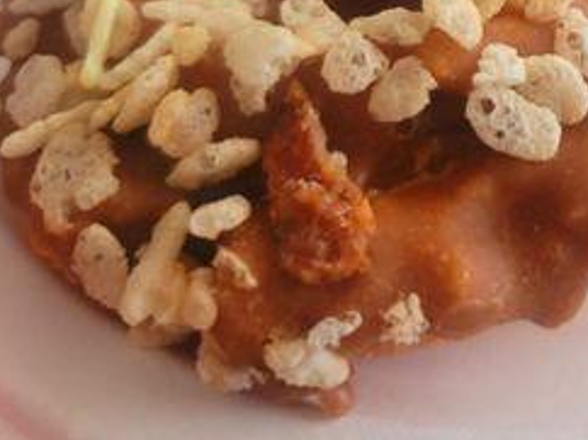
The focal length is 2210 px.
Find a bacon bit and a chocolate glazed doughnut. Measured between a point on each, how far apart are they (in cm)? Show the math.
Bacon bit: pixel (314, 200), depth ≈ 24.3 cm
Chocolate glazed doughnut: pixel (372, 66), depth ≈ 25.3 cm
Offset in the image plane ≈ 1.5 cm
Depth offset = 25.3 − 24.3 = 1.0 cm
Straight-line distance = √(offset in the image plane² + depth offset²) = √(1.5² + 1.0²) = 1.8 cm
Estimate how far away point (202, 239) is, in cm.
24.6
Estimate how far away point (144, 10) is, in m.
0.263
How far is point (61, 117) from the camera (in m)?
0.256
